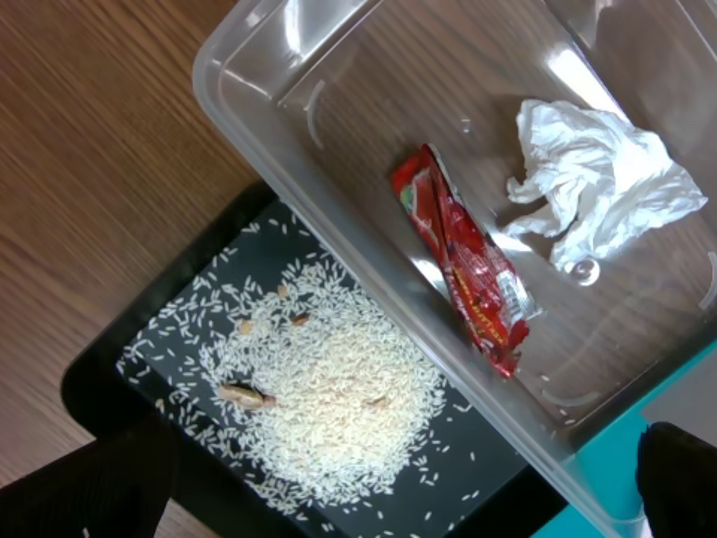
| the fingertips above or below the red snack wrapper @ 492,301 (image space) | below |
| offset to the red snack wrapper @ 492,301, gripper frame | 4.8 cm right, then 6.9 cm down, then 17.6 cm forward |
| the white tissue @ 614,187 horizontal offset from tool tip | 10.4 cm right |
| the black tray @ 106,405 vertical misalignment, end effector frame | 13.2 cm down |
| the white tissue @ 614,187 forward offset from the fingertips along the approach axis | 16.9 cm |
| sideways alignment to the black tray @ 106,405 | 18.6 cm left |
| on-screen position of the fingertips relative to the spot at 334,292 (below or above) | below |
